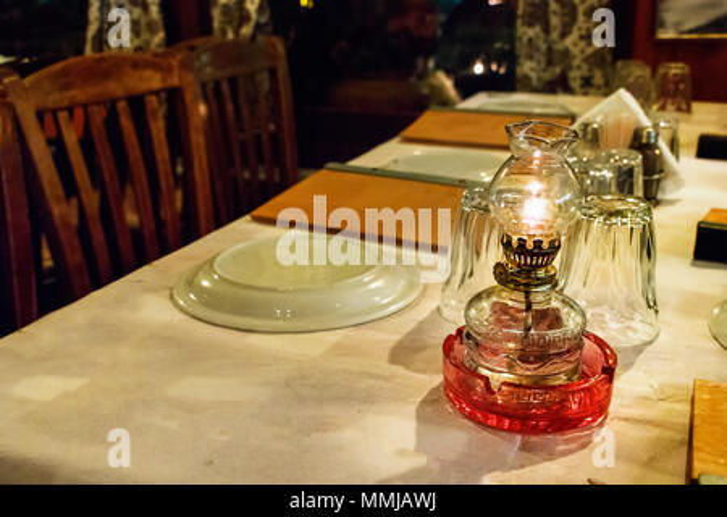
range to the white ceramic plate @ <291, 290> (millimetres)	870
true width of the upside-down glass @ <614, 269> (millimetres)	69
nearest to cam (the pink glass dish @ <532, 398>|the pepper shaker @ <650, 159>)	pink glass dish
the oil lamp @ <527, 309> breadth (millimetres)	72
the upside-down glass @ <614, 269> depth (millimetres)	859
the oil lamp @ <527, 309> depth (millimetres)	742
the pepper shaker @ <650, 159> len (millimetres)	75
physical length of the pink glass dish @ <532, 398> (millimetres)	103
